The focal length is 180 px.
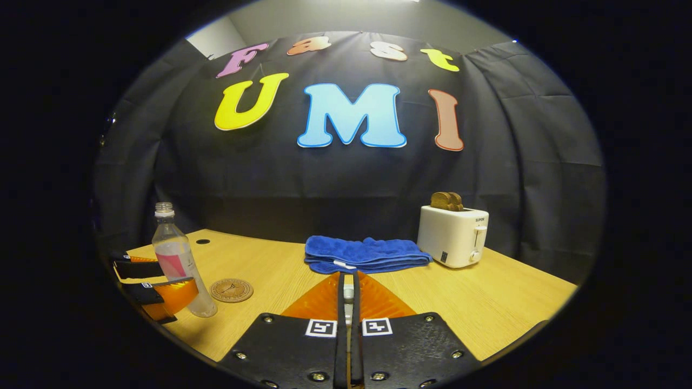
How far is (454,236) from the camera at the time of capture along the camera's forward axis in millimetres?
348

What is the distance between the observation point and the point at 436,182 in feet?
1.888

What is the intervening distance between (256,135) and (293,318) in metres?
0.656

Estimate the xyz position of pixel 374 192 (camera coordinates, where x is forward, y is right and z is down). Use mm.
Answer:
(568, 90, -24)

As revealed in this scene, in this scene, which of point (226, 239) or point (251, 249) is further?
point (226, 239)

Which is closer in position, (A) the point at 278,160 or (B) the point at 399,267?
(B) the point at 399,267

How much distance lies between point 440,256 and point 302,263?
0.364m

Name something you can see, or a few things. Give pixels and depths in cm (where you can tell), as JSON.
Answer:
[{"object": "towel", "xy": [361, 253], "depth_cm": 43.6}, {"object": "water bottle", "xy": [175, 259]}, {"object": "round coaster", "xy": [232, 290], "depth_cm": 22.2}]

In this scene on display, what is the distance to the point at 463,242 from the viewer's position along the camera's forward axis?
0.330 metres

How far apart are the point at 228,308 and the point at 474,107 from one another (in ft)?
3.718

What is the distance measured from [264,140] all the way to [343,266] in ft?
1.761

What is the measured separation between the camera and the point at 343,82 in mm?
551

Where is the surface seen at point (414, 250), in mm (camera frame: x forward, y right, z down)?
(443, 189, 164)

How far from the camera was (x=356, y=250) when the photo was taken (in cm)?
45.7

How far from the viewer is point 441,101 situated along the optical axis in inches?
21.77

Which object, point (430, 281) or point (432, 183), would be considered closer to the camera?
point (430, 281)

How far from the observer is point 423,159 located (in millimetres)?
566

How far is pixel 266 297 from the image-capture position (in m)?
0.234
